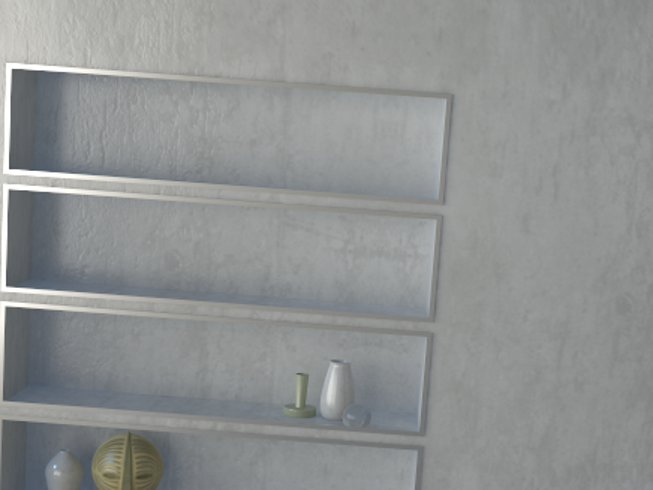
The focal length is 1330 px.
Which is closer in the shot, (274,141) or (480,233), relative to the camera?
(480,233)

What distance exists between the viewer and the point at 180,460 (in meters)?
3.11

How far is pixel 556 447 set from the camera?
2861 millimetres

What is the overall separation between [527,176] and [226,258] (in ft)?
2.37

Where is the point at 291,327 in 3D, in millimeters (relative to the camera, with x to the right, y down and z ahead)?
(-82, 192, 3077)

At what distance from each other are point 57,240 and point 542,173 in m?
1.12

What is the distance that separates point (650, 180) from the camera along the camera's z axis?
2.80 metres

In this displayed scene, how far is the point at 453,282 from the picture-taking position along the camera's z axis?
2840mm

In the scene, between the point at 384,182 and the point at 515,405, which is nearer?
the point at 515,405

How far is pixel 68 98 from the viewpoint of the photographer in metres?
3.05

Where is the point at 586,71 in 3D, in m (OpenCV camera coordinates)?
(0.54, -0.36, 2.79)

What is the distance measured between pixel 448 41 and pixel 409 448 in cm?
87

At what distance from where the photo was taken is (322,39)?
281 centimetres

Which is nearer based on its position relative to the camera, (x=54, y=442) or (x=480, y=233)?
(x=480, y=233)

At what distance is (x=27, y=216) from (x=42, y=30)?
0.44 meters

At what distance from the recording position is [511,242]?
9.27ft

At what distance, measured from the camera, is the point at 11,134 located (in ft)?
9.38

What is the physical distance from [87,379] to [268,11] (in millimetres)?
959

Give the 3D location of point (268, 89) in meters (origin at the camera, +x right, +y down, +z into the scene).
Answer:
(-0.13, -0.35, 3.03)

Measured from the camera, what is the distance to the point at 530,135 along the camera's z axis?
2.81m

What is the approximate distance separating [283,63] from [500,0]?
466 mm
